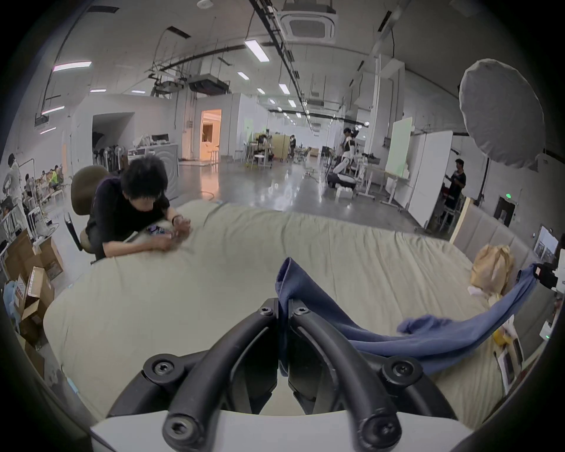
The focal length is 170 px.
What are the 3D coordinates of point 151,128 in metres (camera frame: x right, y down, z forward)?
(-4.946, -3.734, 4.334)

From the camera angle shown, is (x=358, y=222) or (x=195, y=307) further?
(x=358, y=222)

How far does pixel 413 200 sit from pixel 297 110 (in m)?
5.879

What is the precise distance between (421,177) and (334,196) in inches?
73.77

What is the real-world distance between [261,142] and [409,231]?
5.340 metres

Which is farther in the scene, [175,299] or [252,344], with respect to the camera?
[175,299]

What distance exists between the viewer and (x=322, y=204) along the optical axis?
2877 mm

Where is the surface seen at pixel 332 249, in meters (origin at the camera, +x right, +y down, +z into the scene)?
(0.224, 0.104, 0.722)

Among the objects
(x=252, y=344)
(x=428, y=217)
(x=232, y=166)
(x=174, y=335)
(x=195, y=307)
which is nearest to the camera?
(x=252, y=344)

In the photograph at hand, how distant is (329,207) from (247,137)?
210.09 inches

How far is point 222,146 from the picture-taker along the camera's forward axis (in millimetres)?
5999

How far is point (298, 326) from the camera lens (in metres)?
0.077

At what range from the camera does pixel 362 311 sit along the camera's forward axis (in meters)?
0.432

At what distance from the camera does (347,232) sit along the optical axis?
0.880m

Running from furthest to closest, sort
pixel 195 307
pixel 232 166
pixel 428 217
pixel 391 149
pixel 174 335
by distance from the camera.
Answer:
pixel 232 166
pixel 391 149
pixel 428 217
pixel 195 307
pixel 174 335

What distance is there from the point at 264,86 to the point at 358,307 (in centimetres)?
788.0

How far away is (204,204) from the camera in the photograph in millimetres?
1010

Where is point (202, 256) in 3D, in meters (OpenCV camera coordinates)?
(-0.302, 0.113, 0.579)

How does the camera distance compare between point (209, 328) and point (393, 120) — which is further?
point (393, 120)

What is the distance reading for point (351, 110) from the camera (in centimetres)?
539.1

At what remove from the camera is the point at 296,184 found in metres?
3.882

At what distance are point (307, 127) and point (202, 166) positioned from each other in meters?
4.418

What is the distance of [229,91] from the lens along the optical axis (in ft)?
17.085
